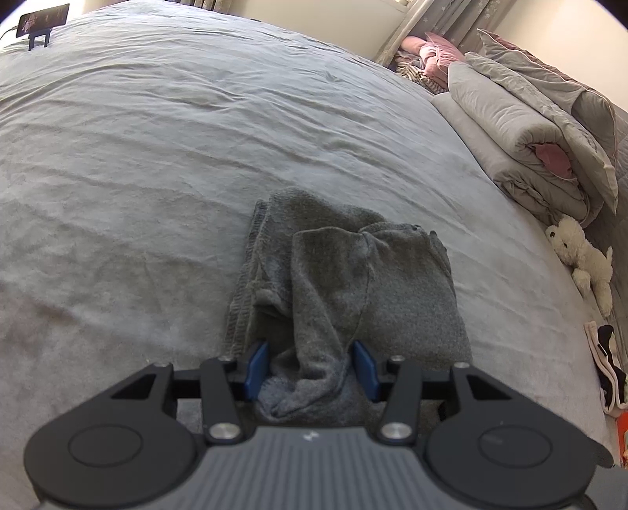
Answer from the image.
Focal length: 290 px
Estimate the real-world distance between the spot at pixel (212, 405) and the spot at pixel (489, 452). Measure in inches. Around 2.8 in, point to point.
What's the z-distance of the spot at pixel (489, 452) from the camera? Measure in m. Close to 0.048 m.
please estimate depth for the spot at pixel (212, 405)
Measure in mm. Estimated at 71 mm.
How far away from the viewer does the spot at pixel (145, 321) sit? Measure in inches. About 5.7 in from the camera.
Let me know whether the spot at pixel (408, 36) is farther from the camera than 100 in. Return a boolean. False
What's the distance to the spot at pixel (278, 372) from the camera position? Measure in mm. About 130 mm.
